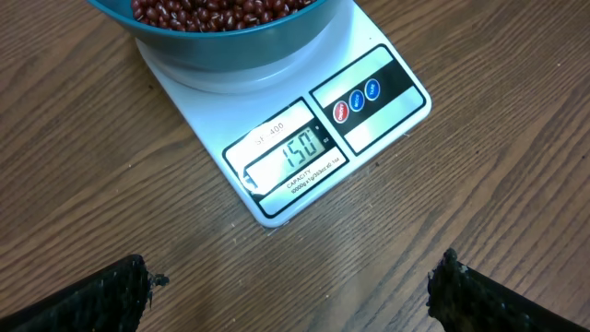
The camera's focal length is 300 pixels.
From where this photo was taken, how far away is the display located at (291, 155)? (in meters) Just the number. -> 0.203
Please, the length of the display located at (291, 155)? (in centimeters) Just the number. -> 5.2
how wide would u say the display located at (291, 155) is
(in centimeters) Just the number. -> 2.1
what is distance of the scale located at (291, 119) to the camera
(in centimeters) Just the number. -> 20.6
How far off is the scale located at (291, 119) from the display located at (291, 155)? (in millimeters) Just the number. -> 25
